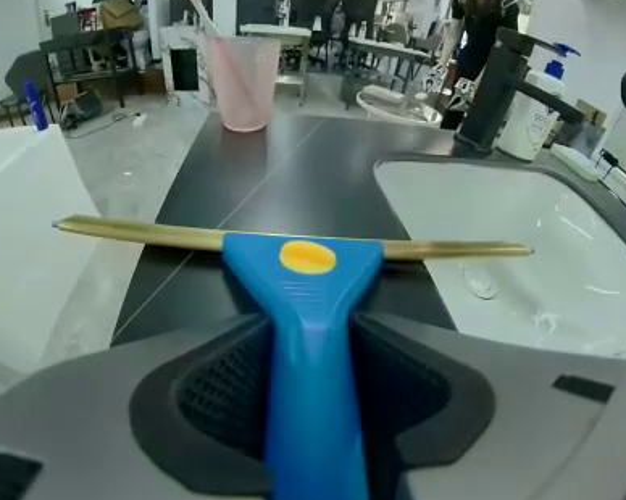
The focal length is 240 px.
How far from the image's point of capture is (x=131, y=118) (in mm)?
1919

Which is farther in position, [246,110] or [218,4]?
[218,4]

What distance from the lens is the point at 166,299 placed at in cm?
14.4

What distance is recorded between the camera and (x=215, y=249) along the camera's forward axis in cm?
16.5

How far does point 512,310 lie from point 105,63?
406.3 cm

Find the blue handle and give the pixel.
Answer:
(310, 318)

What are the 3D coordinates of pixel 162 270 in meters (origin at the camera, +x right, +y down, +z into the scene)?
(-0.103, 0.017, 0.155)

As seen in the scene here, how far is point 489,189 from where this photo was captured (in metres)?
0.282

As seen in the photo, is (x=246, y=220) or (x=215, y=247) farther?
(x=246, y=220)

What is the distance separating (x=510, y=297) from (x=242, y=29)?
9.936 feet

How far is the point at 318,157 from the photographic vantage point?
0.267 metres

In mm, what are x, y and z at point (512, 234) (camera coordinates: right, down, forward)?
(224, -7, 235)

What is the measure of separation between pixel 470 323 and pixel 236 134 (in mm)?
307

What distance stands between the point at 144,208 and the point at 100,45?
103.95 inches

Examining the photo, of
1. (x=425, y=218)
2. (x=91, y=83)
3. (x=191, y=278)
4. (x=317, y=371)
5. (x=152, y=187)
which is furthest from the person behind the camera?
(x=91, y=83)

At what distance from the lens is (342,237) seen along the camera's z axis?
0.645 feet

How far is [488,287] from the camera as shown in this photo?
18.3 centimetres

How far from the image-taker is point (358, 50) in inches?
86.71
